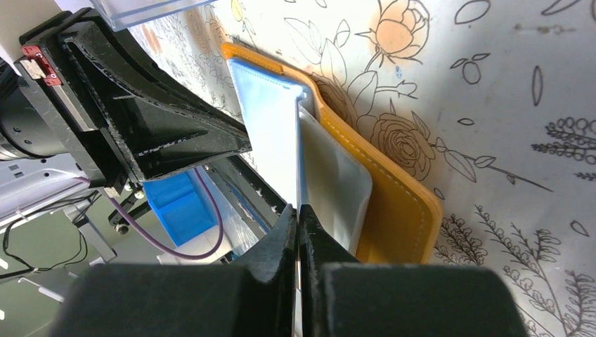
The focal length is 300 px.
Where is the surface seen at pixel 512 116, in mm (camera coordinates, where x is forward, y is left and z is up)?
(72, -50, 13)

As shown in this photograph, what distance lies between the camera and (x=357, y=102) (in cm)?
11.5

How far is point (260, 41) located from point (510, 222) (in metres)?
0.133

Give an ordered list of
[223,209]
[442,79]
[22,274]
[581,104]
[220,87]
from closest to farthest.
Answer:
[581,104], [442,79], [220,87], [223,209], [22,274]

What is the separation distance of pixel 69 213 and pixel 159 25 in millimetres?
698

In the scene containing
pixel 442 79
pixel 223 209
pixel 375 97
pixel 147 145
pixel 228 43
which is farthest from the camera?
pixel 223 209

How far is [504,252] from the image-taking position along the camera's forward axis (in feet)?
0.303

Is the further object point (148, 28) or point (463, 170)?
point (148, 28)

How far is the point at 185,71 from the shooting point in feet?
1.032

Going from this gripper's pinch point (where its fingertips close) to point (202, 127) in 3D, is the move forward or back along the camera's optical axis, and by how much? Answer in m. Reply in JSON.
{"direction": "forward", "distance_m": 0.057}

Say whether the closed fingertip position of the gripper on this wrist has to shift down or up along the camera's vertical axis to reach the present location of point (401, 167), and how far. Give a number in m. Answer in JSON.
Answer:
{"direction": "up", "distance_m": 0.020}

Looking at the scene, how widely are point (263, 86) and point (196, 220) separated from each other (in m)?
0.712

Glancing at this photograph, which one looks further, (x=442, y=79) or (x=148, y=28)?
(x=148, y=28)

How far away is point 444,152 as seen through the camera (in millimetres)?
93

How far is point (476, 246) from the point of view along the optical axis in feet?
0.331

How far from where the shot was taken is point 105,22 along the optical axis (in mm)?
170

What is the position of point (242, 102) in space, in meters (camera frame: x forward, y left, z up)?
(0.191, 0.037, 0.043)

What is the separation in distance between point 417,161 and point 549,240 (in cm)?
4.2

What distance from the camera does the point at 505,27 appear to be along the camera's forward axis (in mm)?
64

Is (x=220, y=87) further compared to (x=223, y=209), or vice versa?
(x=223, y=209)

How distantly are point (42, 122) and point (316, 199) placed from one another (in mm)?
164

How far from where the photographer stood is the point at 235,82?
0.606 ft

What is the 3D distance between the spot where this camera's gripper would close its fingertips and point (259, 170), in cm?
8.6

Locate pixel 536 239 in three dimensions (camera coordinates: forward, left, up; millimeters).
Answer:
(82, -64, -18)

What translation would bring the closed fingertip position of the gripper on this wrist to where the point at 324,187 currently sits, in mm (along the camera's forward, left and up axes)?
(3, -13, 10)

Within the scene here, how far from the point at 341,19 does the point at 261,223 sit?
0.273 meters

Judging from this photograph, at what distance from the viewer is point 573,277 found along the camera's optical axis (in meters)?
0.078
